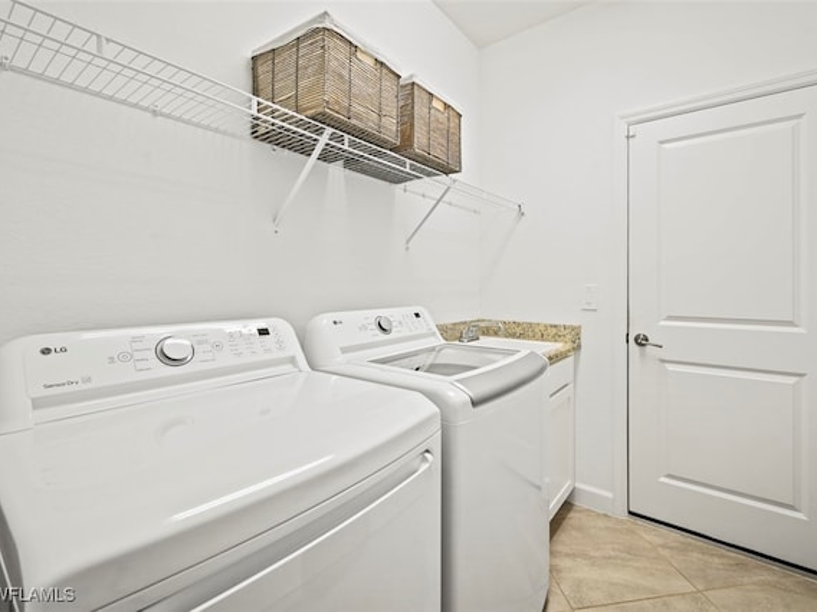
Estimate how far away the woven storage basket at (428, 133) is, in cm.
168.7
